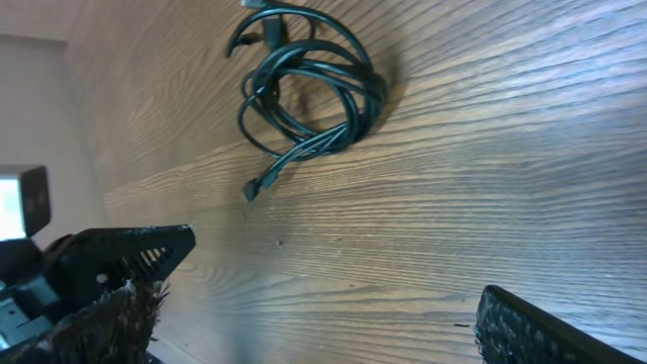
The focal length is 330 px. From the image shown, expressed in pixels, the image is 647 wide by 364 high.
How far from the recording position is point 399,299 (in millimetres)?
277

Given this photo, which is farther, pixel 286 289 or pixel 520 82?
pixel 286 289

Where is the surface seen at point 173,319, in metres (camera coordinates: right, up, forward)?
(-0.308, -0.290, 0.682)

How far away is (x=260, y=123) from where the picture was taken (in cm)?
35.5

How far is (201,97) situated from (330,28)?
0.745 ft

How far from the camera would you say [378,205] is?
27.2cm

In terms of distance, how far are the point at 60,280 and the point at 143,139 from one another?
44.8 cm

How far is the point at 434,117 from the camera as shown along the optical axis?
226 millimetres

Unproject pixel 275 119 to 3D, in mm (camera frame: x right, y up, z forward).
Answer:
(-39, 53, 286)

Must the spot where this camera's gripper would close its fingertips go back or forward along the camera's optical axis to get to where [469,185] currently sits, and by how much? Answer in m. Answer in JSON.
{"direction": "forward", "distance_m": 0.124}

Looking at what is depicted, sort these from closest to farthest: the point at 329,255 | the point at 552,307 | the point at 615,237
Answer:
the point at 615,237, the point at 552,307, the point at 329,255

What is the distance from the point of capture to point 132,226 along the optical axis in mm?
739

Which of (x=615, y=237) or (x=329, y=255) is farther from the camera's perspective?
(x=329, y=255)

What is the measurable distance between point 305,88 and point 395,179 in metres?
0.12

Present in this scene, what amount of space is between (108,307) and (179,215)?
51.5 cm

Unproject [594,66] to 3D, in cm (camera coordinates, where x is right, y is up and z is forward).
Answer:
(13.9, 5.8, 16.4)

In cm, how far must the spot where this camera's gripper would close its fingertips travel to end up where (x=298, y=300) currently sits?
29.7

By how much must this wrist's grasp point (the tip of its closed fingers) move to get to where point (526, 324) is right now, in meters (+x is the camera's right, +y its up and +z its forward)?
(0.048, 0.002, -0.020)

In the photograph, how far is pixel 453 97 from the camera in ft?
0.70

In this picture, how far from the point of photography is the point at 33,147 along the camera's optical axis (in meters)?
0.81

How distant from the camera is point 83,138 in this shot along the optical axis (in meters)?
0.88

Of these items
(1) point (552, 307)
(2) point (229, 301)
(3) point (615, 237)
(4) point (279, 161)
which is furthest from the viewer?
(2) point (229, 301)

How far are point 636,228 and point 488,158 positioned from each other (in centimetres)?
7.8

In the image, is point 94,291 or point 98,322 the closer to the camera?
point 98,322

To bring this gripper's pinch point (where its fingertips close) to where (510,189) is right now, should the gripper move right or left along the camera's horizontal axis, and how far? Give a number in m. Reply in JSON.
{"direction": "right", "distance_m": 0.118}

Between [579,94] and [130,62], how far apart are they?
62.7 cm

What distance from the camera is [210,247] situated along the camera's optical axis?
1.623ft
